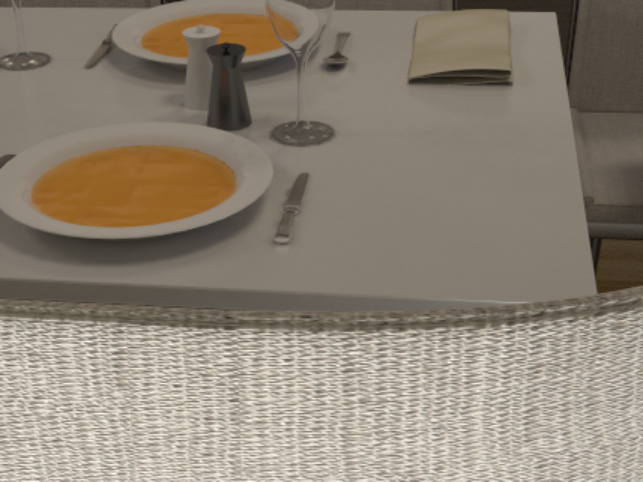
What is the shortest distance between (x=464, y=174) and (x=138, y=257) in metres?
0.41

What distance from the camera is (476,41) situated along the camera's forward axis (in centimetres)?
196

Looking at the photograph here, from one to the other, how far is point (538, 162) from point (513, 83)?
26 cm

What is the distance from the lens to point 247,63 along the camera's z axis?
1896 millimetres

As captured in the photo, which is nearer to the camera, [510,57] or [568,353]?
[568,353]

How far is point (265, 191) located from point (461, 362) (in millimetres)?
935

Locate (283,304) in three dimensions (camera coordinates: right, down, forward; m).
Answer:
(-0.04, 0.06, 1.35)

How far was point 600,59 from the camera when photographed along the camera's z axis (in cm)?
252

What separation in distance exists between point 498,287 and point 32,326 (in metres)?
0.77

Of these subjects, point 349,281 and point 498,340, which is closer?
point 498,340

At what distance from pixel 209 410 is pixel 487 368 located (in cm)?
13

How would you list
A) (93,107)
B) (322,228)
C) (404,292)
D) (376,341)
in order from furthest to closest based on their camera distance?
(93,107), (322,228), (404,292), (376,341)

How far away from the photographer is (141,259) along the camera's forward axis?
1.39 metres

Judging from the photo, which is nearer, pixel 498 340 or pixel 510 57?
pixel 498 340

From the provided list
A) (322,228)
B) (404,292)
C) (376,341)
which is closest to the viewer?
(376,341)

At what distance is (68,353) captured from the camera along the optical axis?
0.63 meters

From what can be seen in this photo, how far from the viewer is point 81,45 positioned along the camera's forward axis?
2029 millimetres

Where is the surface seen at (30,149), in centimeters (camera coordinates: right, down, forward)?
(-35, -11, 158)

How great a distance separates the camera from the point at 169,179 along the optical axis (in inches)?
60.2

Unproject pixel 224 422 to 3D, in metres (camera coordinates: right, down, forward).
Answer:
(-0.05, 0.09, 0.63)

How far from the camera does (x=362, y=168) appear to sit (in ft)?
5.23

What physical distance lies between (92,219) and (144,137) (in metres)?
0.22

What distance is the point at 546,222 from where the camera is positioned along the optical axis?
146 cm
